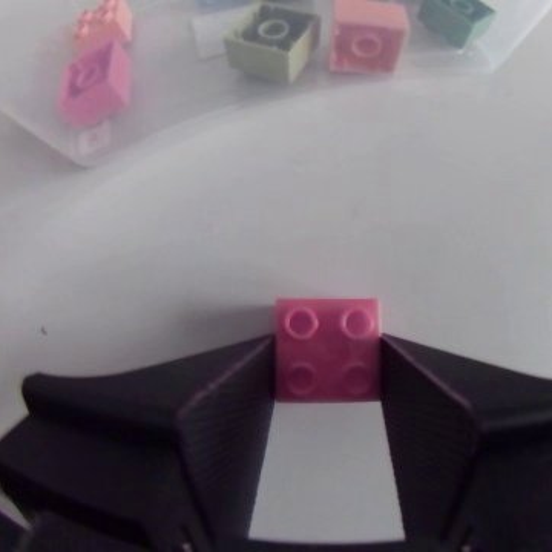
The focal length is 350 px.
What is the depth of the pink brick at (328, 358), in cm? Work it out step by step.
True size ≈ 3.1 cm
Edges: (328, 299), (328, 400)
Apparent size = 400 - 299 = 101 px
Depth = focal length × true size / apparent size = 350 × 3.1 / 101 = 10.7 cm
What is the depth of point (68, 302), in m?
0.113
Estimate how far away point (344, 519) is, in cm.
9.9
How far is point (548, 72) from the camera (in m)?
0.170
